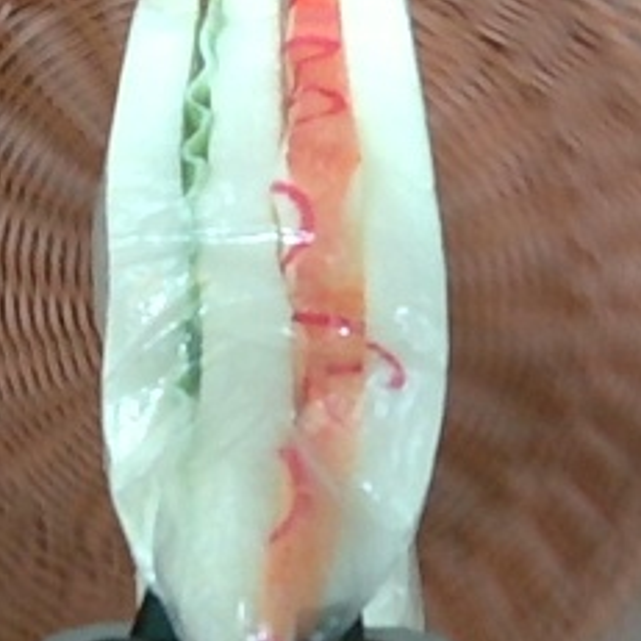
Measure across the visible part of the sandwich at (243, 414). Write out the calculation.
Physical size ~ 4.4 cm
Endpoints: (103, 419), (444, 407)
Apparent size = sqrt((444 - 103)**2 + (419 - 407)**2) = 341 px
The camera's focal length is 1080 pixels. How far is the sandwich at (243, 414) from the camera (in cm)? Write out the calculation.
Depth = focal length * physical size / apparent size = 1080 * 4.4 / 341 = 13.9 cm
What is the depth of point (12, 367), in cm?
35.1
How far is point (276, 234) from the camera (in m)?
0.145
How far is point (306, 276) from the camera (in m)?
0.143
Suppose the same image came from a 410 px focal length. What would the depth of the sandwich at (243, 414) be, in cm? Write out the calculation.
Depth = focal length * physical size / apparent size = 410 * 4.4 / 341 = 5.3 cm
